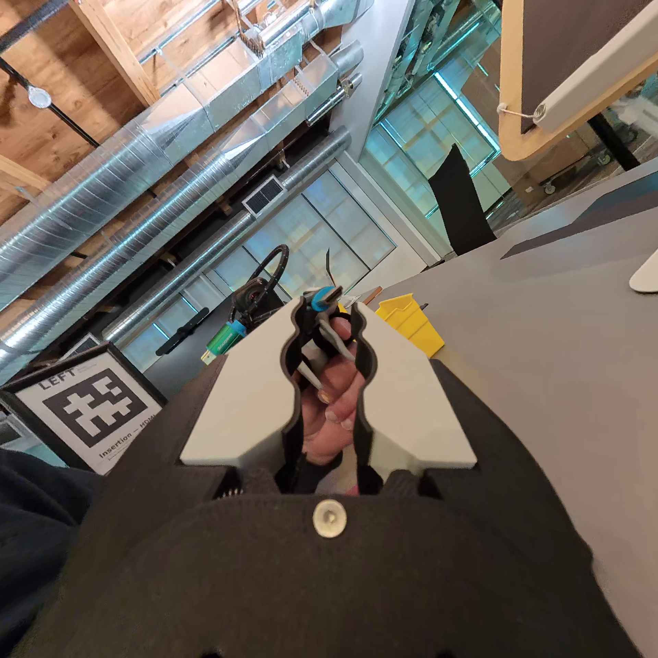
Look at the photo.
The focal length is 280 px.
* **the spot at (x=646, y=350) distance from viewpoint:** 20 centimeters
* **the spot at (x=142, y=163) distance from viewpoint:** 244 centimeters
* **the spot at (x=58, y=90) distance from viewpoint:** 215 centimeters
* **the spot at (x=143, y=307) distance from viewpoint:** 433 centimeters
